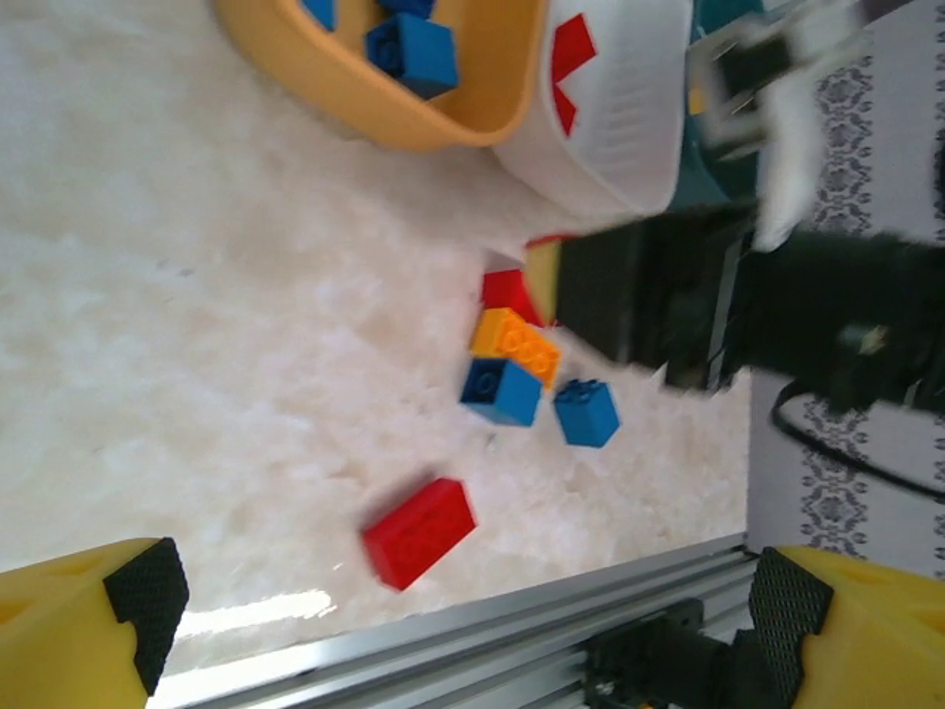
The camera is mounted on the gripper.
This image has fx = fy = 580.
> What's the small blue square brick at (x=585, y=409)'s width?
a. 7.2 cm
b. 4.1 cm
b
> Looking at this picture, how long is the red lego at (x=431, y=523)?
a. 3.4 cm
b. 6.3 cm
b
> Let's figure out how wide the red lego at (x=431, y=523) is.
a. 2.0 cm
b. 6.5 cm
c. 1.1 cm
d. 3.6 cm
d
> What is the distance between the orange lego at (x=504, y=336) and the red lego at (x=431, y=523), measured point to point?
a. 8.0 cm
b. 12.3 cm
b
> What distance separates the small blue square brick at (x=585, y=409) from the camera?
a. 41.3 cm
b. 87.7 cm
a
